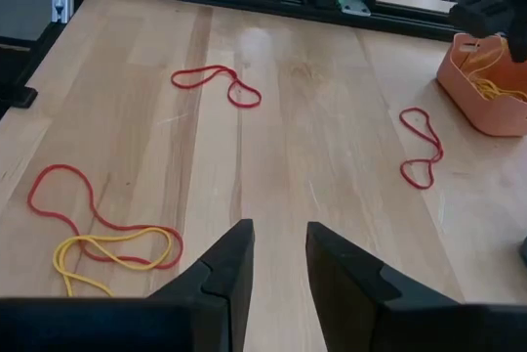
Looking at this frame, should the TCP go left to align with the orange basket at (503,116)?
No.
Measured only along the gripper's pointing direction, how far away from the fingertips is the orange basket at (503,116)? A rough figure will do. Write numbers in words.
Twenty-eight centimetres.
